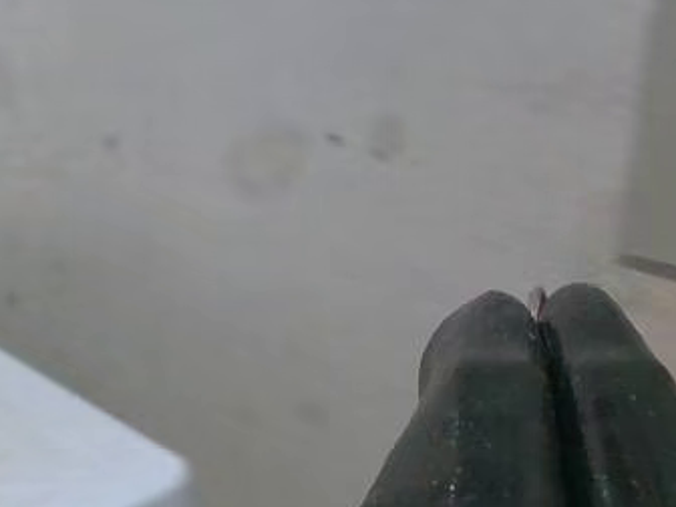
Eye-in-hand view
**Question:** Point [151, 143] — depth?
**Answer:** approx. 24.4 inches

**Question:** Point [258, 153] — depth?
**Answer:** approx. 21.0 inches

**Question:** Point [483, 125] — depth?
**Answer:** approx. 15.9 inches

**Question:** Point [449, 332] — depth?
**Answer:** approx. 3.5 inches

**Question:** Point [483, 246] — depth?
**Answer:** approx. 16.4 inches

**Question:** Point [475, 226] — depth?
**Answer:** approx. 16.5 inches

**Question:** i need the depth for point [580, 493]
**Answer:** approx. 2.5 inches

